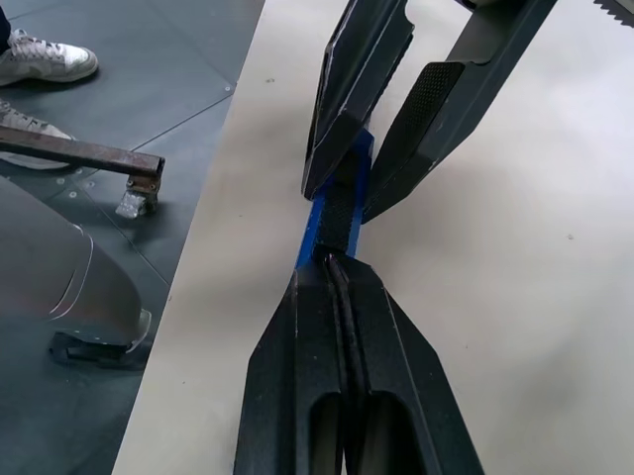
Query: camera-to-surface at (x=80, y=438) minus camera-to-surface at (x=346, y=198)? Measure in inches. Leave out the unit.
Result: 20.0
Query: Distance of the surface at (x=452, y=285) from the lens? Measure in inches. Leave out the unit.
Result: 4.7
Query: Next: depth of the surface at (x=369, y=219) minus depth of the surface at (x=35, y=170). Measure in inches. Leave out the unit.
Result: -26.3
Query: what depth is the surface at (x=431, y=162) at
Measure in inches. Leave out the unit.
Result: 3.6
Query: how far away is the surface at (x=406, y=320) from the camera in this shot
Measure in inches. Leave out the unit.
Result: 2.7
